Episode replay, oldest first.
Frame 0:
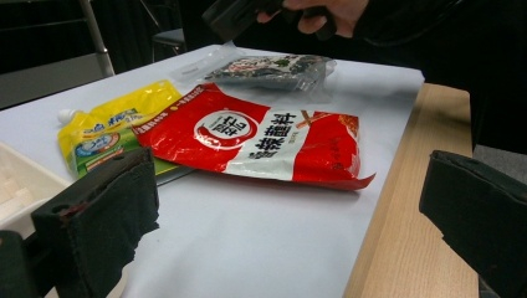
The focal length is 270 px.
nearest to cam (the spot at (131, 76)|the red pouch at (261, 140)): The red pouch at (261, 140)
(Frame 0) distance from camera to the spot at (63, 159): 277 millimeters
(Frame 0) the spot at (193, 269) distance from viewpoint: 173 millimeters
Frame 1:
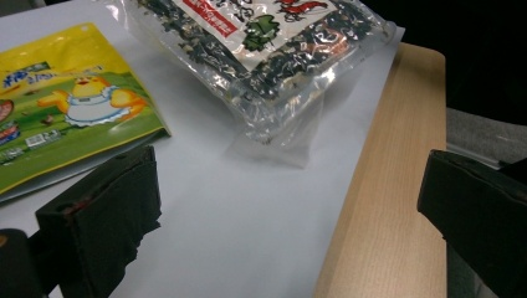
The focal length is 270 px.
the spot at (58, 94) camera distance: 209 millimeters
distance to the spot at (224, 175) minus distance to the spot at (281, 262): 42 millimeters
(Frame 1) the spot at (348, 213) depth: 199 millimeters
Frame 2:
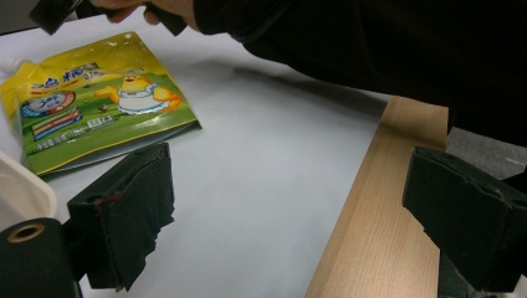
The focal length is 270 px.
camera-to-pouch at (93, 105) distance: 227 millimeters
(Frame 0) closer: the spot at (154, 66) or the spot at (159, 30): The spot at (154, 66)
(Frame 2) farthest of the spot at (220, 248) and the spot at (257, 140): The spot at (257, 140)
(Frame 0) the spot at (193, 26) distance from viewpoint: 1365 millimeters
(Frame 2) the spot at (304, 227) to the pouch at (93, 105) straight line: 199 millimeters
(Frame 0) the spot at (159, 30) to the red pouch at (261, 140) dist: 2319 millimeters
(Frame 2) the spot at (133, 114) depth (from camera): 224 millimeters
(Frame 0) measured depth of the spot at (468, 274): 186 millimeters
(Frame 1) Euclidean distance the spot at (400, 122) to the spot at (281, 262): 212 millimeters
